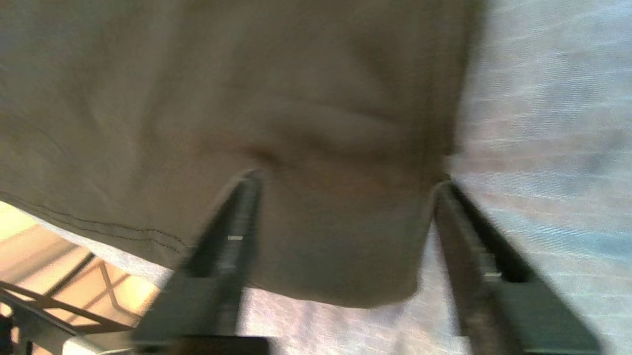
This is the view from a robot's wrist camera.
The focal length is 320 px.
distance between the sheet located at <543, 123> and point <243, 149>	0.101m
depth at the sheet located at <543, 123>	0.089m
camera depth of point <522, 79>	0.086m
